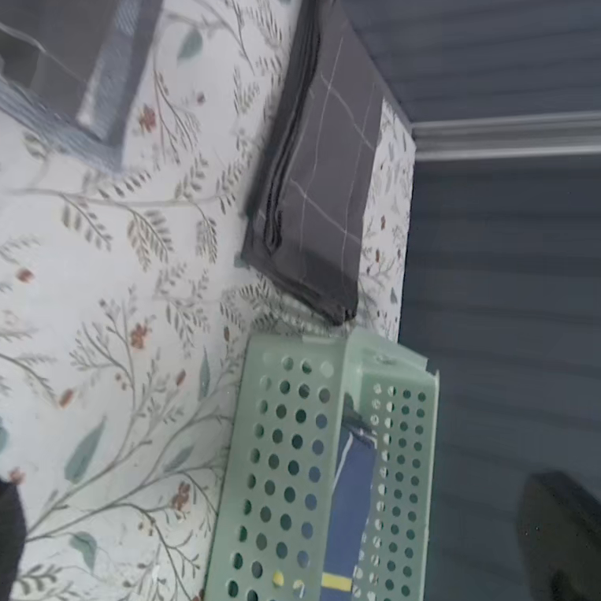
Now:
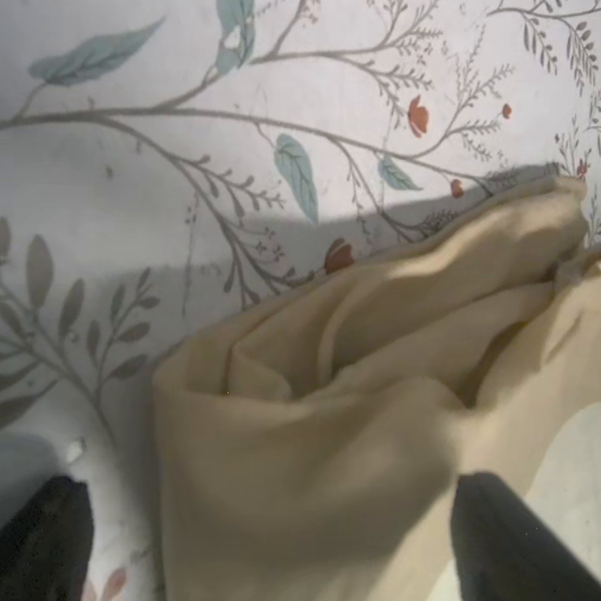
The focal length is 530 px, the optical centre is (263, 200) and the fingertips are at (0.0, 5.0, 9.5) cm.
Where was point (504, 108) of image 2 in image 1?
[21, 272]
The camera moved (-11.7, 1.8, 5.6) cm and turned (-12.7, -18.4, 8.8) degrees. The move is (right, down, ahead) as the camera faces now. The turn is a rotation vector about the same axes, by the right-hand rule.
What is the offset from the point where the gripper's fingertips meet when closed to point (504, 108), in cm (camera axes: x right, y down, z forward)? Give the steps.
In image 1: (21, 272)
Lens distortion: small
Without the rotation = (21, 272) rotated by (12.7, 18.4, -8.8) degrees = (211, 173)
Parallax in x = 211 - 504 = -293 px
Pixels from centre = 211 - 263 = -52 px
Depth = (focal length * move right - pixels from centre * move ahead) / parallax = (530 * (-11.7) - (-52) * 5.6) / (-293) = (-6201 - (-291.2)) / (-293) = -5909.8 / (-293) = 20.2 cm
Right of the camera ≈ 9.2 cm
Down from the camera ≈ -3.3 cm
From the fingertips = (right, down, depth) - fingertips = (9.2, -3.3, 20.2) - (0.0, 5.0, 9.5) = (9.2, -8.3, 10.7) cm
Would closing now pinch that exact spot? no
